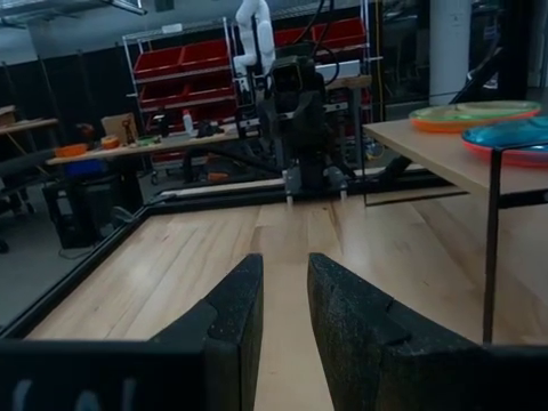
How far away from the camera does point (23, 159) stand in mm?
3340

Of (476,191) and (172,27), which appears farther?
(172,27)

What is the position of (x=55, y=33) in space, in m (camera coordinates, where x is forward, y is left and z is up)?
(4.156, 2.537, 1.995)

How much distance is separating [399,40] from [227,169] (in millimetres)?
3188

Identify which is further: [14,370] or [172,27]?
[172,27]

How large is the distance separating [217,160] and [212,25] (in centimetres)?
173.2

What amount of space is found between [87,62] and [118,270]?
3706mm

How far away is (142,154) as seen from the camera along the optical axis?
2.926 metres

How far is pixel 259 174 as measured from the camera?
2621mm

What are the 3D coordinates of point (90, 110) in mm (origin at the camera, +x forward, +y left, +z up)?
(3569, 1814, 943)

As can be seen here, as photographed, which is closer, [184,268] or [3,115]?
[184,268]

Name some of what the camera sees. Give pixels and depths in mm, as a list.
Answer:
- thin black leg [490,251]: 290 mm

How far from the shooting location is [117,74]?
3.582 meters

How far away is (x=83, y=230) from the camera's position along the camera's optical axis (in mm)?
3013

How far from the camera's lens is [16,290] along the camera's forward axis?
2.488 meters

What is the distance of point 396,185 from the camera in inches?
29.61

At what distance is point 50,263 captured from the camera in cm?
285.8

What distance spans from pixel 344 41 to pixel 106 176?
8.248 feet
